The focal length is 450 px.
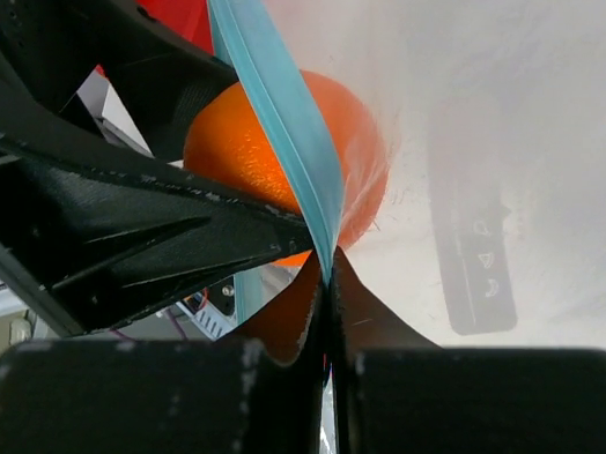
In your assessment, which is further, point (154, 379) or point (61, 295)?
point (61, 295)

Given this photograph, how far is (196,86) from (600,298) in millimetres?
320

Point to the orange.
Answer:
[357,144]

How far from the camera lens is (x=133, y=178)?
12.7 cm

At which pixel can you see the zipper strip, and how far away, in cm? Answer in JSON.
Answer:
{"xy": [276, 99], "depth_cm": 12.5}

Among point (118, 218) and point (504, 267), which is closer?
point (118, 218)

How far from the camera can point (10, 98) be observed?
11.8 cm

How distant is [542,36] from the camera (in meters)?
0.335

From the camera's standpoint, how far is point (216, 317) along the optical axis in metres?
0.563

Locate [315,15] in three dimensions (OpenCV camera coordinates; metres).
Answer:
(0.012, -0.212, 0.453)

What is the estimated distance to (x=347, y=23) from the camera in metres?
0.432

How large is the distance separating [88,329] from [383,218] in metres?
0.317

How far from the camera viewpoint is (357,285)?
11.7 centimetres

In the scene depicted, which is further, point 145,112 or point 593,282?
point 593,282

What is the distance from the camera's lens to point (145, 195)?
0.439 ft

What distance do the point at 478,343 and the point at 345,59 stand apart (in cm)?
29.2

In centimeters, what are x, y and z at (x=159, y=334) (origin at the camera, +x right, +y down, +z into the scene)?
(-19.9, 14.9, 63.7)

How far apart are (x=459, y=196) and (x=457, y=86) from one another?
0.094 m

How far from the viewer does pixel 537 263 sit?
1.149 ft
